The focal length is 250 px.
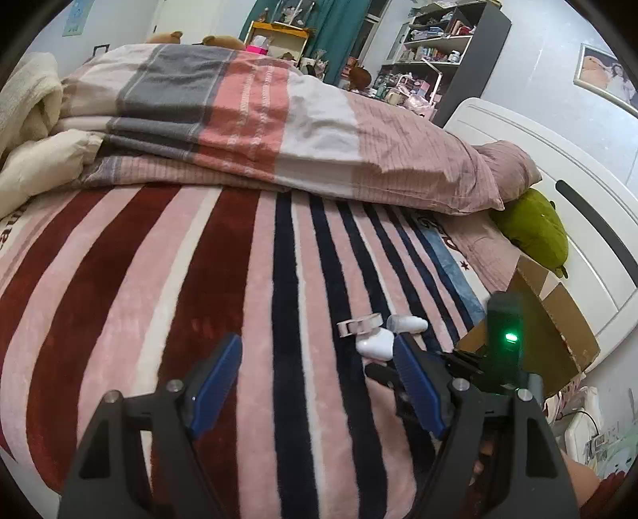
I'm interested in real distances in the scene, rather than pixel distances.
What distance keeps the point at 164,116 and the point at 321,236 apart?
0.37 metres

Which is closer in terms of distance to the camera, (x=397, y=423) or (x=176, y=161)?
(x=397, y=423)

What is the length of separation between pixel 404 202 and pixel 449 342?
338 millimetres

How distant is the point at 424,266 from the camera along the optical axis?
18.27 inches

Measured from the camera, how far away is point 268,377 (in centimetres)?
21.1

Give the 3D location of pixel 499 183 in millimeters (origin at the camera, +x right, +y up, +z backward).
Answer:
(514, 248, -522)

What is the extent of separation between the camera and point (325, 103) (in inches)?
17.92

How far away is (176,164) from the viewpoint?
0.35m

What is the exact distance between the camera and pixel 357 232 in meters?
0.47

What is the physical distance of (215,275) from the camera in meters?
0.27

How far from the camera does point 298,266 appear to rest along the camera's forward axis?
1.112ft

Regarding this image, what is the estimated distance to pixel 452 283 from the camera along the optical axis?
1.509 feet

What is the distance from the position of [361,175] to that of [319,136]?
0.12 meters

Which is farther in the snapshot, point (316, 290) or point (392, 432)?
point (316, 290)

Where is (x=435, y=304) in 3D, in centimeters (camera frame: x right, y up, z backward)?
(20.3, -5.9, -38.6)

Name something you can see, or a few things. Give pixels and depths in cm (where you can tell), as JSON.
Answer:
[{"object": "tape", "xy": [359, 325], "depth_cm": 27.1}, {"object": "white headboard", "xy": [577, 191]}, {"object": "case", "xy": [373, 345], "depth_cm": 26.7}, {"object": "folded quilt", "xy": [247, 119], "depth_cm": 38.2}, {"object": "cardboard box", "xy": [554, 327]}, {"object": "green plush toy", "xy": [534, 231]}]

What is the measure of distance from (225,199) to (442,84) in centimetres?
176.8

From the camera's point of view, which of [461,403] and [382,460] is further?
[382,460]
